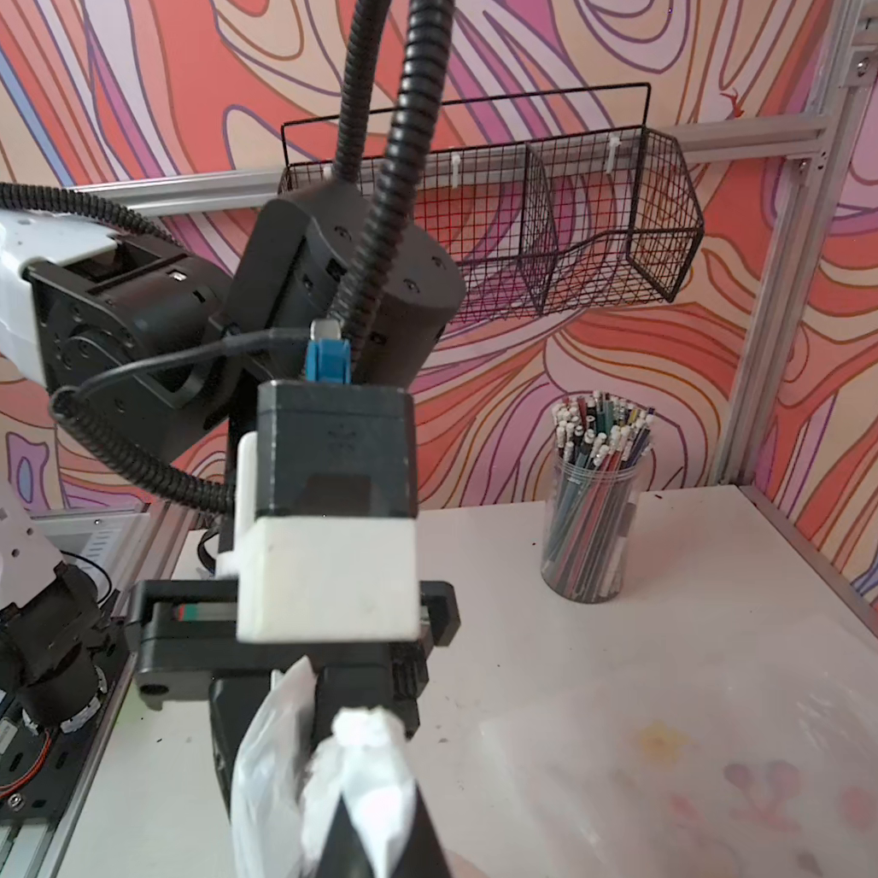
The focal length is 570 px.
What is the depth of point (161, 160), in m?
0.60
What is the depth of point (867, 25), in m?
0.52
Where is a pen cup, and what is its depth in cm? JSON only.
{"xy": [588, 505], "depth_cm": 53.9}
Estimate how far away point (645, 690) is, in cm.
50.5
